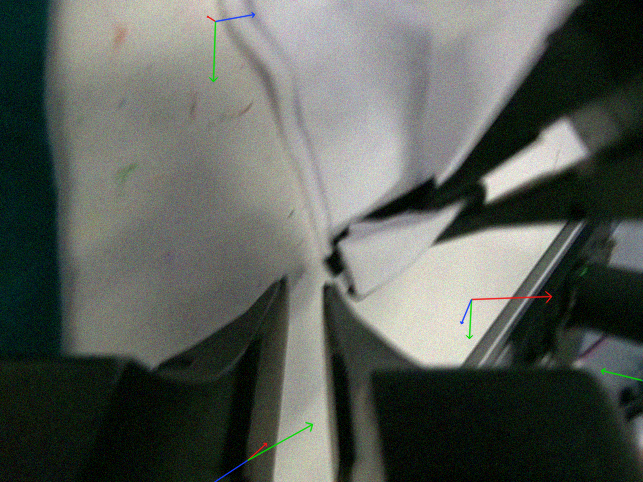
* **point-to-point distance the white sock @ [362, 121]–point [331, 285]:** 7.9 centimetres
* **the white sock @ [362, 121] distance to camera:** 17.3 centimetres
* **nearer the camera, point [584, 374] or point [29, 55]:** Point [584, 374]
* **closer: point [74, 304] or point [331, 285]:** Point [74, 304]
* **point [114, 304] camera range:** 12.3 centimetres
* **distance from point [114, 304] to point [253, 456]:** 7.3 centimetres
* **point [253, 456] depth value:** 7.6 centimetres
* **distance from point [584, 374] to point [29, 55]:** 12.6 centimetres
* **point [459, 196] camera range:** 16.4 centimetres
